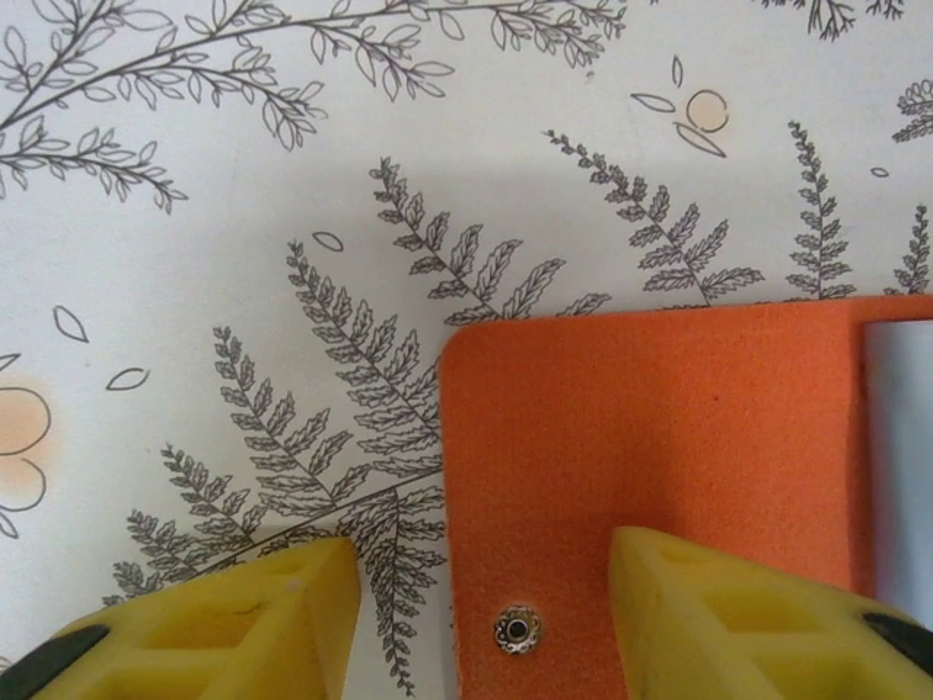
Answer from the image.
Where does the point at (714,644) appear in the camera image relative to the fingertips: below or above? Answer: below
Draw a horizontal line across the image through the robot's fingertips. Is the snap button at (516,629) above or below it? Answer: below
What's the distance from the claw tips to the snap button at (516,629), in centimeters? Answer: about 1.4 cm
